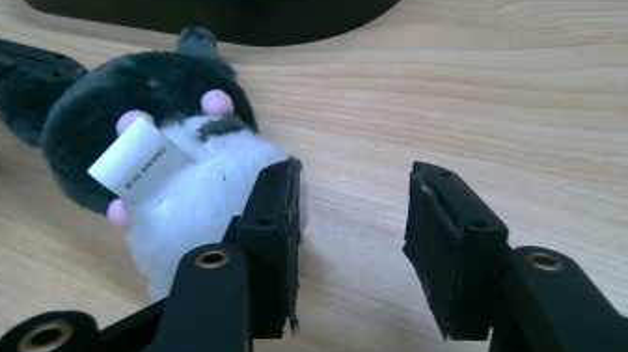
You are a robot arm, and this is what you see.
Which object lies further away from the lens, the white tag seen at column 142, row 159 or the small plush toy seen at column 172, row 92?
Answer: small plush toy
